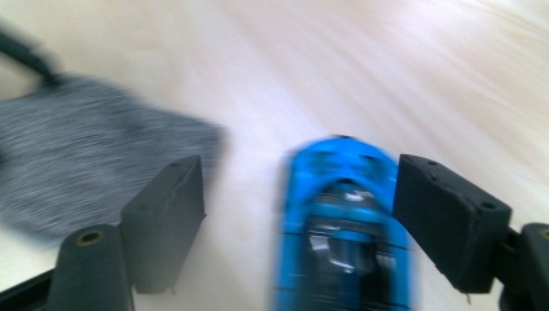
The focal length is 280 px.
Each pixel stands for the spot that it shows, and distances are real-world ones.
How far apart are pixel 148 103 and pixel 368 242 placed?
6.92 inches

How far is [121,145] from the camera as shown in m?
0.16

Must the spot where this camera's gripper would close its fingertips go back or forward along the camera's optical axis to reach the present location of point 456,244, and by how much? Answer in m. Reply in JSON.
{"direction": "back", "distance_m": 0.042}

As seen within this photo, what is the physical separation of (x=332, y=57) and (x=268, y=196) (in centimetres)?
12.0

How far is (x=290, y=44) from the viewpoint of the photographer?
22.4 centimetres

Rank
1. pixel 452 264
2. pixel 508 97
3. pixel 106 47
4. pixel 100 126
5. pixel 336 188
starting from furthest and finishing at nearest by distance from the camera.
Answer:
pixel 106 47, pixel 508 97, pixel 100 126, pixel 336 188, pixel 452 264

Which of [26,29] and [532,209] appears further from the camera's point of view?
[26,29]

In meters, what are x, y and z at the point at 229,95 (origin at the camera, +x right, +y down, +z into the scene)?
(-0.032, -0.044, 0.205)

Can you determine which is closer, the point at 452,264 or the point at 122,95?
the point at 452,264

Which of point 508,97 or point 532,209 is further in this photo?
point 508,97

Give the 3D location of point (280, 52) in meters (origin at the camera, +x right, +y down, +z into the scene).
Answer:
(0.005, -0.081, 0.221)

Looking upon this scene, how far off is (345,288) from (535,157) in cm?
15.0

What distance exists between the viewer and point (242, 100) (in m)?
0.20

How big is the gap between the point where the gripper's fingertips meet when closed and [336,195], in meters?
0.04

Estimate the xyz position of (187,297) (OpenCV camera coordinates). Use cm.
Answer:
(-4.6, 7.5, 14.7)

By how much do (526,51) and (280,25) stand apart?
0.610 ft

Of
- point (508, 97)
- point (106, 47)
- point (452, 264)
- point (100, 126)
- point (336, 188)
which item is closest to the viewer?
point (452, 264)

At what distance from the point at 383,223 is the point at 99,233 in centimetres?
11.8

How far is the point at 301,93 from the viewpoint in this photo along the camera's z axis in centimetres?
20.2

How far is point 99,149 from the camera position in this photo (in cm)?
16.0

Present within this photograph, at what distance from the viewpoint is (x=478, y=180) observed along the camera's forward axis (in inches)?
6.51

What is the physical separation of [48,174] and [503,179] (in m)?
0.26

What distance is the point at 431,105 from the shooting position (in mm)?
191

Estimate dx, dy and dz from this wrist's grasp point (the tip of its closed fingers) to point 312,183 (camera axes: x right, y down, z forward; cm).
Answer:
(1.1, 0.8, 3.5)

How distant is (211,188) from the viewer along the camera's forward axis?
17.4 centimetres

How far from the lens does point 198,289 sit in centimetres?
14.8

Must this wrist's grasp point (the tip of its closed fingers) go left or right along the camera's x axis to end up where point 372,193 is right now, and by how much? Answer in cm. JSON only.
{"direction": "right", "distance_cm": 4.1}
